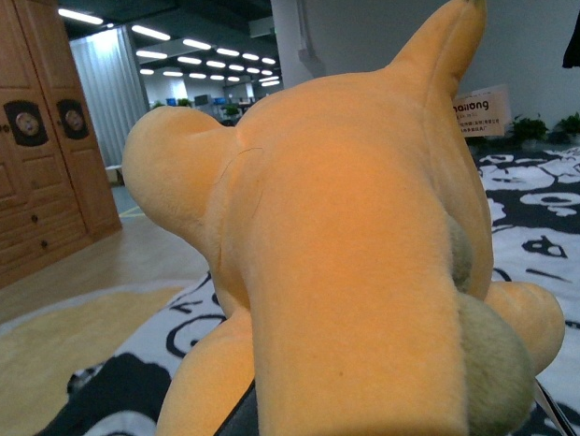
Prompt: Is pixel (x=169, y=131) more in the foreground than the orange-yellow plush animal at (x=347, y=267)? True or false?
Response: false

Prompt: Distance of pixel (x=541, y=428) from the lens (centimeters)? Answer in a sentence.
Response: Pixel (x=541, y=428) sits 31.3 centimeters from the camera.

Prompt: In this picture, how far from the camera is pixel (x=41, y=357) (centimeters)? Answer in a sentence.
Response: The camera is separated from pixel (x=41, y=357) by 157.8 centimeters.

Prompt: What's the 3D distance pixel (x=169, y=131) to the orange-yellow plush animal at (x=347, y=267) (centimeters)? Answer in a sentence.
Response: The distance separating pixel (x=169, y=131) and the orange-yellow plush animal at (x=347, y=267) is roughly 9.2 centimeters.

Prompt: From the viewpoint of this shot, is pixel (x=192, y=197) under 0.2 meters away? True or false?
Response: true

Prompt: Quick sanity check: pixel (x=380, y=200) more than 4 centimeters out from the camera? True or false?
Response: true

